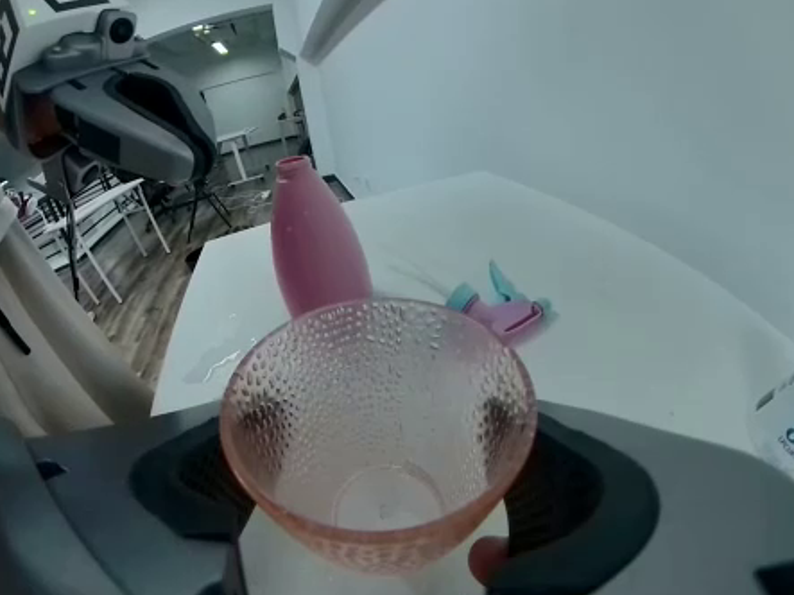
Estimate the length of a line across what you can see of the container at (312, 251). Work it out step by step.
Real span ≈ 6.4 cm
Edge pixels: (272, 242), (349, 221)
Span in pixels = sqrt((349 - 272)^2 + (242 - 221)^2) = 80 px
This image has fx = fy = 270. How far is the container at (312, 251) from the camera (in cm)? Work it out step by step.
Depth = focal length * real span / span in pixels = 270 * 6.4 / 80 = 21.6 cm
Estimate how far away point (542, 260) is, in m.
0.29
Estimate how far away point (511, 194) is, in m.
0.46
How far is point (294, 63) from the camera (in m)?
2.78
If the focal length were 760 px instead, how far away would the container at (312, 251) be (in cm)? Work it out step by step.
Depth = focal length * real span / span in pixels = 760 * 6.4 / 80 = 60.8 cm
